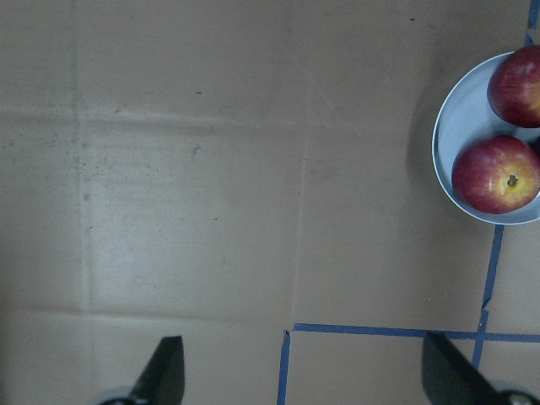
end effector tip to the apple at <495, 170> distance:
31 centimetres
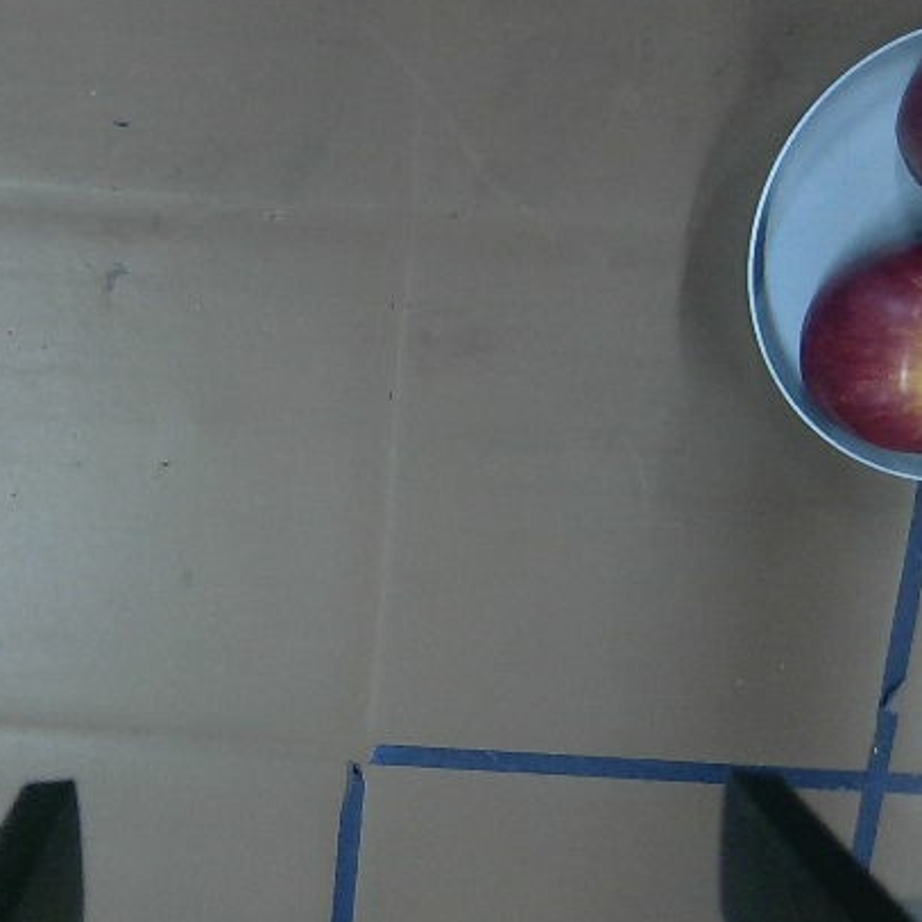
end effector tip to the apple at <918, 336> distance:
31 centimetres
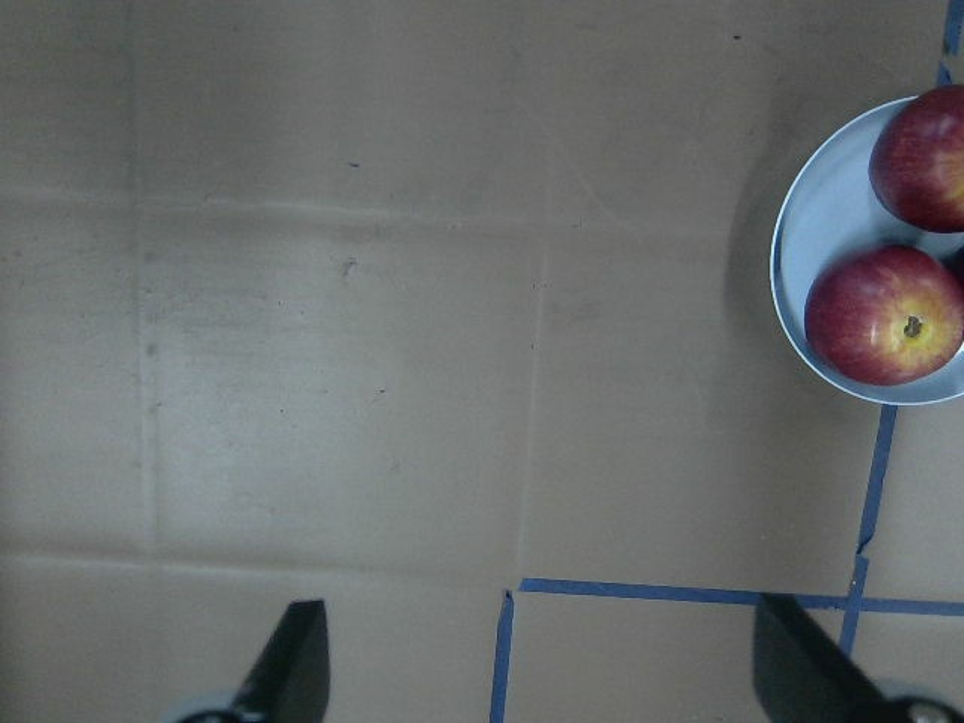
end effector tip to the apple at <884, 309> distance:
31 centimetres
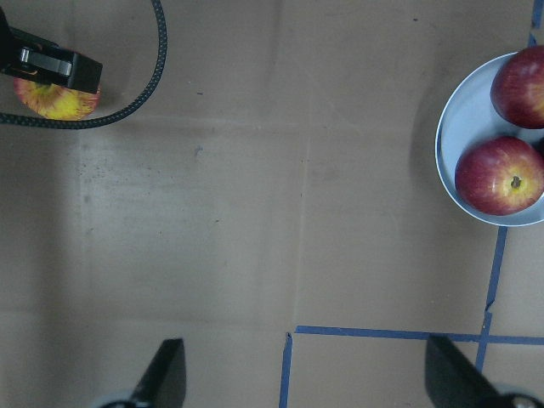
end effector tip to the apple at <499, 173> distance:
31 centimetres
